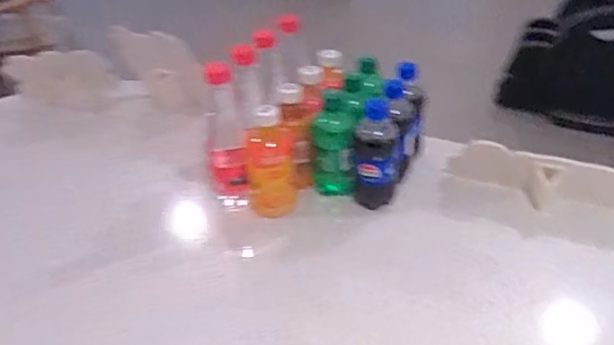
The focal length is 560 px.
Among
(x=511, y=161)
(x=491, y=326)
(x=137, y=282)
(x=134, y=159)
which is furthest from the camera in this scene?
(x=134, y=159)

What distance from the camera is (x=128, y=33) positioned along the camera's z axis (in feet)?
3.19

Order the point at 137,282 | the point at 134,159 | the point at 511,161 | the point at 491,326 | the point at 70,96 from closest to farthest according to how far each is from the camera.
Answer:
1. the point at 491,326
2. the point at 137,282
3. the point at 511,161
4. the point at 134,159
5. the point at 70,96

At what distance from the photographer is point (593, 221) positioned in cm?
73.9

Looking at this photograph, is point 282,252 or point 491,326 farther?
point 282,252

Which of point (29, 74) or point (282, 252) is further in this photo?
point (29, 74)

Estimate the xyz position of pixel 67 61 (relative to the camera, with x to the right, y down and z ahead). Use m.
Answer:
(-0.408, -0.192, 1.013)

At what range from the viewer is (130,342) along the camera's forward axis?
641mm

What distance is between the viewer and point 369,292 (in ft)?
2.18

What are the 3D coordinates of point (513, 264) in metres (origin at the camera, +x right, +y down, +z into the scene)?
(0.264, 0.118, 0.686)

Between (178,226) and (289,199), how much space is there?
0.505 feet

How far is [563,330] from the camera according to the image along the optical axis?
606mm

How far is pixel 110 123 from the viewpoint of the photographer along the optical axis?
104.6cm

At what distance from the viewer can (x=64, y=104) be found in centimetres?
106.7

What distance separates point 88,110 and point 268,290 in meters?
0.56

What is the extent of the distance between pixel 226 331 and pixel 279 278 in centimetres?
9.6

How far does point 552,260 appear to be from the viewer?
0.69 m

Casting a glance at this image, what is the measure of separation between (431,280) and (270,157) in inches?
10.27

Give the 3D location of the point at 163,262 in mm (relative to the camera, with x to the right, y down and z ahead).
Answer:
(-181, 115, 744)

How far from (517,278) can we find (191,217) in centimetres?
44.1

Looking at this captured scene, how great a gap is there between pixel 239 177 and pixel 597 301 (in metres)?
0.48

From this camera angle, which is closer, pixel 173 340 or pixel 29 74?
pixel 173 340

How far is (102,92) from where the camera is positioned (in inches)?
42.25
